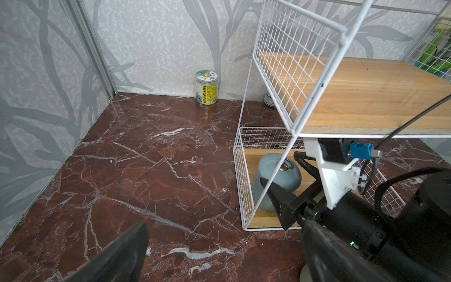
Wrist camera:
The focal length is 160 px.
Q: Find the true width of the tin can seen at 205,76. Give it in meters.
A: I'd put it at 0.075 meters.
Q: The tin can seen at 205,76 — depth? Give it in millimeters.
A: Maybe 534 millimeters.
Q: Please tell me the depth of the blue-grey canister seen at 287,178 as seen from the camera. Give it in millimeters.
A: 279 millimeters, roughly.
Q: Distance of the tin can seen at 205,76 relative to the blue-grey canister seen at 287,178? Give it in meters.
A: My estimate is 0.407 meters.
